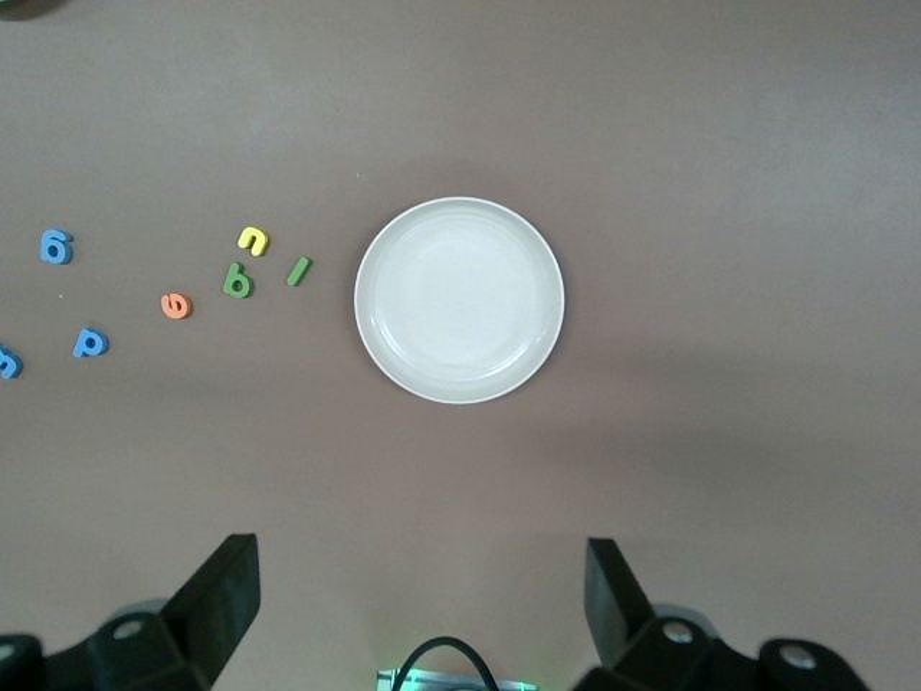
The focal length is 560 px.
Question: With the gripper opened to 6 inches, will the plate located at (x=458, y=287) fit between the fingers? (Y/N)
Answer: N

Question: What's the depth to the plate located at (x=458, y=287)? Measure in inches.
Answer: 21.5

